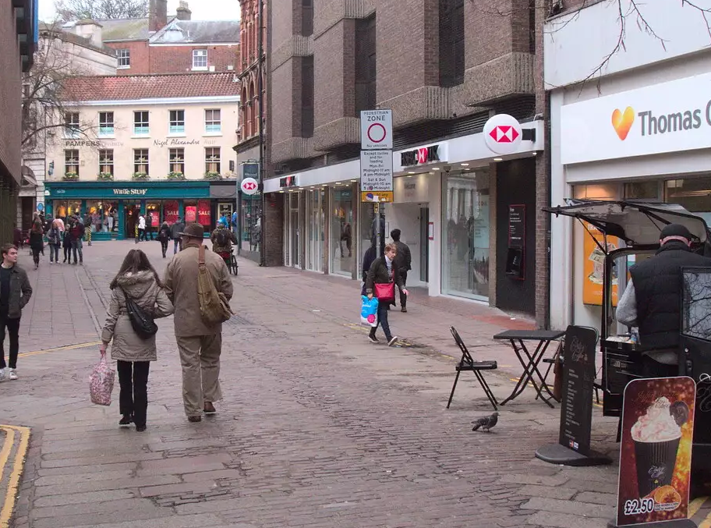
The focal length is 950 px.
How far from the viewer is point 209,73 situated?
6357cm

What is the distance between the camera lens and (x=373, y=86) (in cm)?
2736

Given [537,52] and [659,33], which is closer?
[659,33]

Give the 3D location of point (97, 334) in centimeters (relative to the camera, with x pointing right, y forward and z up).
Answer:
(-480, 1744, -130)

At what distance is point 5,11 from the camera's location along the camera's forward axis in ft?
68.2

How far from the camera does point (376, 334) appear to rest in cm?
1637

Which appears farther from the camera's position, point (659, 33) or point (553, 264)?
point (553, 264)

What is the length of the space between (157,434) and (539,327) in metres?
10.5

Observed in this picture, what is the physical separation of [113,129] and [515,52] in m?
48.7

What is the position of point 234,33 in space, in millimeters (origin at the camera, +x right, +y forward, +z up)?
(-9158, 70875, 17423)

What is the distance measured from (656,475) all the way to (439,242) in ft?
60.2

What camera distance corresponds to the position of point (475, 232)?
2216cm

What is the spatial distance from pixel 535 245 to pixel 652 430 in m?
13.4

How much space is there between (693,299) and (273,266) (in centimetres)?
3362

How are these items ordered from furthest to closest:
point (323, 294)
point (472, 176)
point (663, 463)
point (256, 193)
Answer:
point (256, 193) > point (323, 294) > point (472, 176) > point (663, 463)

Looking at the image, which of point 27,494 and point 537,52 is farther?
point 537,52

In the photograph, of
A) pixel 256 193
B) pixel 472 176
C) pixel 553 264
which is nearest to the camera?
pixel 553 264

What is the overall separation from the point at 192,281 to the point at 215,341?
677mm

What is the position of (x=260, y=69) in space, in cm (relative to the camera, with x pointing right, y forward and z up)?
(-409, 4054, 837)

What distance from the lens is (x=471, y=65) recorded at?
2027cm

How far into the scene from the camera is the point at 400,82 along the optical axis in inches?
926

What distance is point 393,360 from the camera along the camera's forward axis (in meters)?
13.9

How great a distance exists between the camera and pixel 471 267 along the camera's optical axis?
73.9 ft
